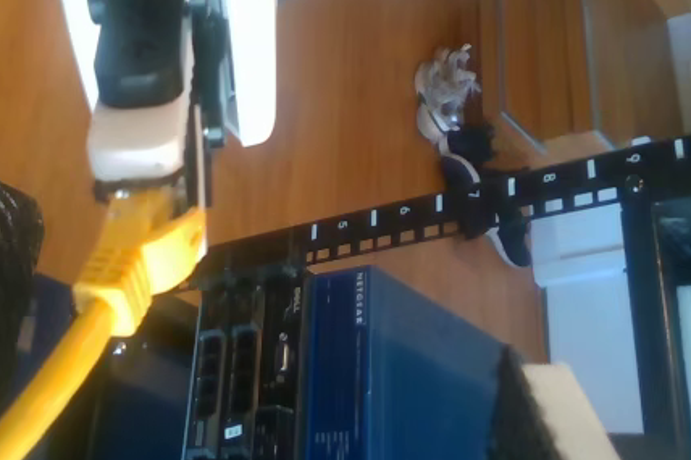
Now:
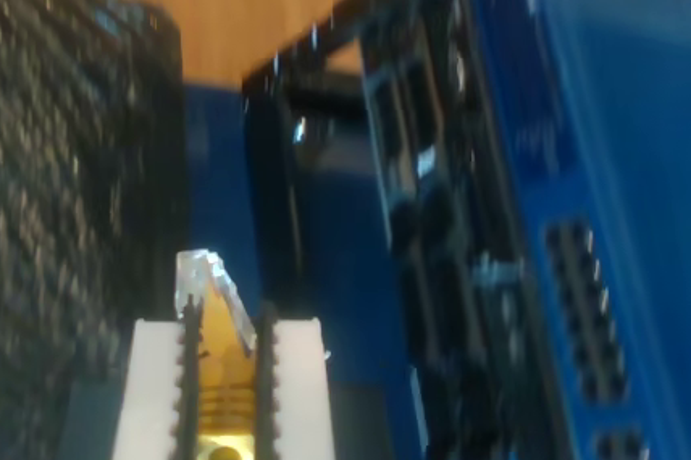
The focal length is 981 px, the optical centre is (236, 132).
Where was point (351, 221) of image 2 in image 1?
[141, 443]
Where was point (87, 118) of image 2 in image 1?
out of view
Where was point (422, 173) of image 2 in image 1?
[226, 438]
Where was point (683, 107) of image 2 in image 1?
[450, 437]
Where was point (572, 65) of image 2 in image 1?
[377, 387]
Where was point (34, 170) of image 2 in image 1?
out of view
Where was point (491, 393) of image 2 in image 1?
out of view
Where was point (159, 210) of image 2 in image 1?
out of view
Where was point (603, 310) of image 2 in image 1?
out of view
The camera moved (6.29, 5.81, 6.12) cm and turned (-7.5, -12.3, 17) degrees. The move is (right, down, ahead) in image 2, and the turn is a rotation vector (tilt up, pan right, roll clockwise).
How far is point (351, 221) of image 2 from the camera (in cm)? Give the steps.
Same point in image 1: (141, 443)
Lens distortion: small
With the camera's turn undone = (141, 443) rotated by (7.5, 12.3, -17) degrees = (424, 294)
Disparity in x = 424 - 351 = 73 px
Pixels from centre = 424 - 236 = 188 px
Depth = (focal length * move right - pixels from centre * move ahead) / disparity = (981 * 6.29 - 188 * 6.12) / 73 = (6170.49 - 1150.56) / 73 = 5019.93 / 73 = 68.8 cm
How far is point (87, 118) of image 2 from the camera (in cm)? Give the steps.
Same point in image 1: out of view, so can't triangulate
Estimated depth ~ 57.0 cm
